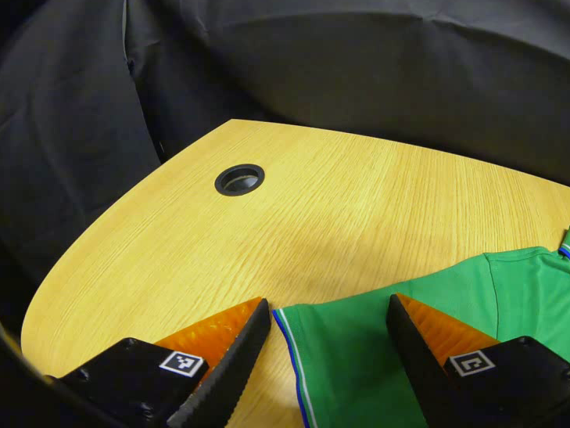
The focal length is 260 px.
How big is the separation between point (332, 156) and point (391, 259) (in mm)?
146

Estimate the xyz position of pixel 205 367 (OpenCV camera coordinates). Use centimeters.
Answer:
(-3.3, 6.4, 7.4)

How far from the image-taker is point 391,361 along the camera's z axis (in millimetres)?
103

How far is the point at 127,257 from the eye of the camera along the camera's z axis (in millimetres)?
182

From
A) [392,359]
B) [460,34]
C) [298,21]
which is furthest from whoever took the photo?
[298,21]

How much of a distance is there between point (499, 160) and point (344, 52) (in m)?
0.232

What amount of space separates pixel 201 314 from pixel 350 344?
0.297 feet

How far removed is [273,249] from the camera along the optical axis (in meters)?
0.172

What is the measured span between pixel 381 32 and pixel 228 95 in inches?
10.04

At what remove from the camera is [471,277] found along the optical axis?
0.395ft

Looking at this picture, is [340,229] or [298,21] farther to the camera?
[298,21]

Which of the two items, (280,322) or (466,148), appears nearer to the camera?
(280,322)

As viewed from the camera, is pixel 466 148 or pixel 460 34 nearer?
pixel 460 34

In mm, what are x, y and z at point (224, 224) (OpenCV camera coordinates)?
(-49, 10, 196)

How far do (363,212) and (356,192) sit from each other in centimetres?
2.8

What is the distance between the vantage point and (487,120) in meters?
0.183

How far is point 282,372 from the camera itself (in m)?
0.111

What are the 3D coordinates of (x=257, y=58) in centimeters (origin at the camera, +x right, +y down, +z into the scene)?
(-4.8, -23.0, 27.1)

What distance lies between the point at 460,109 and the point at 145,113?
1.792ft

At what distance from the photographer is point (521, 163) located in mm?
187

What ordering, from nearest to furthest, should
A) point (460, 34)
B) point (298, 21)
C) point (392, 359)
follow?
1. point (392, 359)
2. point (460, 34)
3. point (298, 21)

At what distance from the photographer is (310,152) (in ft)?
0.864

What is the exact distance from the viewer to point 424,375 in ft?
0.226
